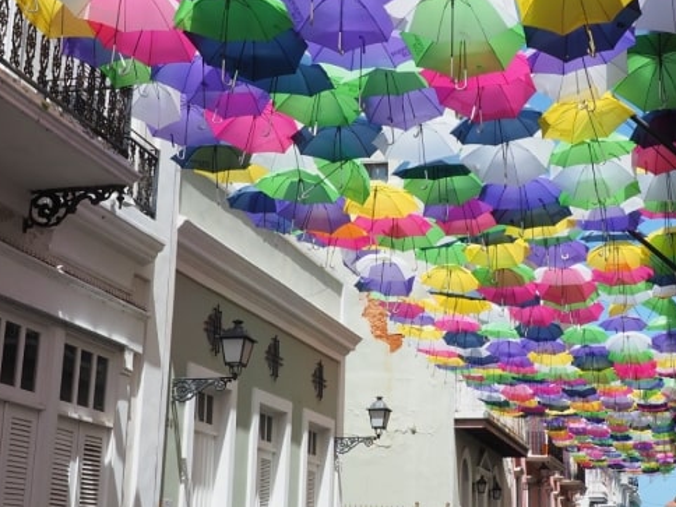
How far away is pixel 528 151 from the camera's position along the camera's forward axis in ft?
43.6

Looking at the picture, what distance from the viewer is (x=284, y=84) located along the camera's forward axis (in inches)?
437

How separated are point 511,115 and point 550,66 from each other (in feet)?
2.74

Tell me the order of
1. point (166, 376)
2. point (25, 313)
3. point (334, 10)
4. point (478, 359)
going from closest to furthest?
point (334, 10) → point (25, 313) → point (166, 376) → point (478, 359)

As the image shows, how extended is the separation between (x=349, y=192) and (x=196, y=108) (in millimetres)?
2283

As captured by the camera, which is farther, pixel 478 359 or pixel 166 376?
pixel 478 359

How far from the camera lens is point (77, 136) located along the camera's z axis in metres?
10.9

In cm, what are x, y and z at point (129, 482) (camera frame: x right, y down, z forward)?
(-236, 261, 1392)

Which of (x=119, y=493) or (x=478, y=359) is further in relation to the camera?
(x=478, y=359)

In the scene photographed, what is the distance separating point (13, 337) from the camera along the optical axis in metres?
11.7

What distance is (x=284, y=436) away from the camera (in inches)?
756

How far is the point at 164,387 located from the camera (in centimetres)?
1467

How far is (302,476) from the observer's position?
19837mm

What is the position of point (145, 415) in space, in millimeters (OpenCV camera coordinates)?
(-2224, 1897, 14263)

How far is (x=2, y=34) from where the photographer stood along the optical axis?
10.7 metres

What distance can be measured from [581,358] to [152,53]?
18.1 m

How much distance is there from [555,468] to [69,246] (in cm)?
4939

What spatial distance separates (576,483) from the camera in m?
76.7

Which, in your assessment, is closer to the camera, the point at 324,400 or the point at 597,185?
the point at 597,185

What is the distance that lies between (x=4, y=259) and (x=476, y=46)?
188 inches

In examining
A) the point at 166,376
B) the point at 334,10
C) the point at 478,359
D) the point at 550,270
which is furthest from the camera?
the point at 478,359

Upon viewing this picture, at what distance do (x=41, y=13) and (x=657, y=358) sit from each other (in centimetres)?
2068

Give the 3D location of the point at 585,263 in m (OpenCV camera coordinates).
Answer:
(3.98, 0.16, 18.83)
